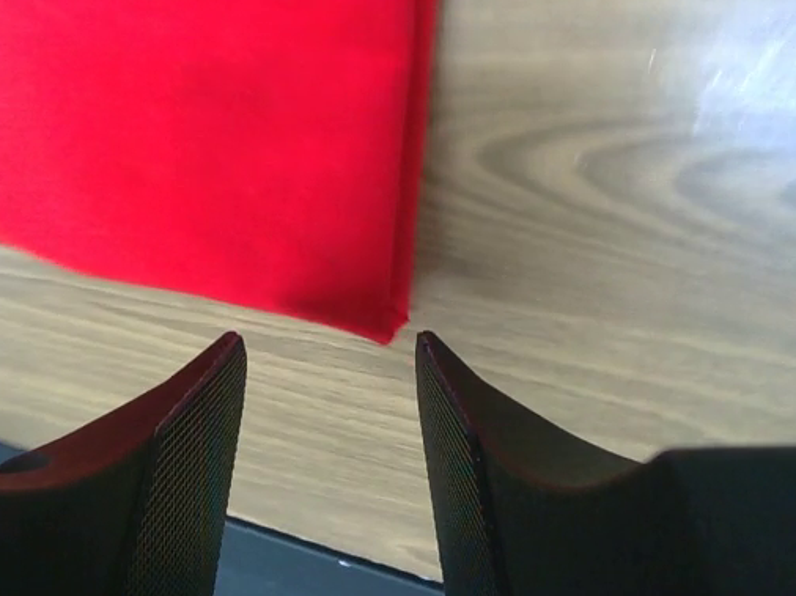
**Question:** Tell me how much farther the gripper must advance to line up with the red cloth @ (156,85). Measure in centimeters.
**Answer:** Around 5.0 centimeters to go.

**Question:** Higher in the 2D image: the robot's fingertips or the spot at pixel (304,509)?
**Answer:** In the 2D image, the robot's fingertips appear higher than the spot at pixel (304,509).

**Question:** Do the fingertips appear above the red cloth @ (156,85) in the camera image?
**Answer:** No.

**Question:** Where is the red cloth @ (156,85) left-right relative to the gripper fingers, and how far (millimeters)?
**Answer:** Looks like 41 millimeters left.

